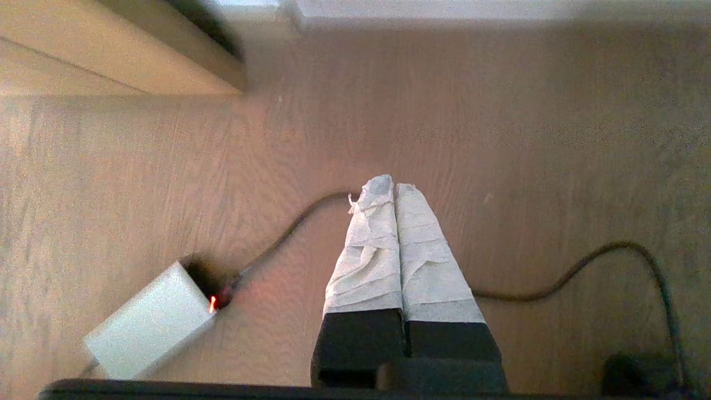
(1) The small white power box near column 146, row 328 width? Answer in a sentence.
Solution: The real width of the small white power box near column 146, row 328 is roughly 0.11m.
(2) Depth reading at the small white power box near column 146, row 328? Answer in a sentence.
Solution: Looking through the camera, the small white power box near column 146, row 328 is about 0.57m away.
